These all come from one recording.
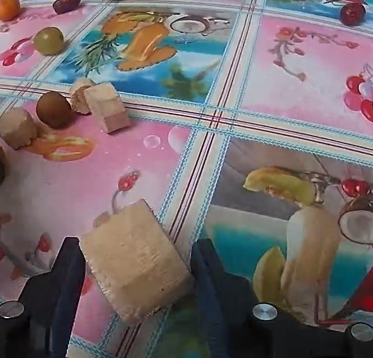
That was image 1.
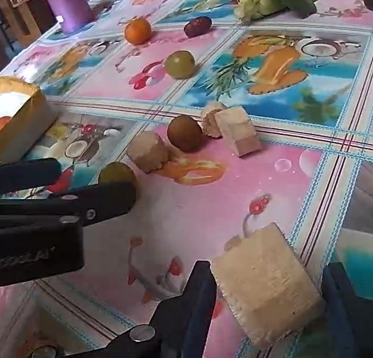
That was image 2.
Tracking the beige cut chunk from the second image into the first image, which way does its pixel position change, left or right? left
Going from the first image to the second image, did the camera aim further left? yes
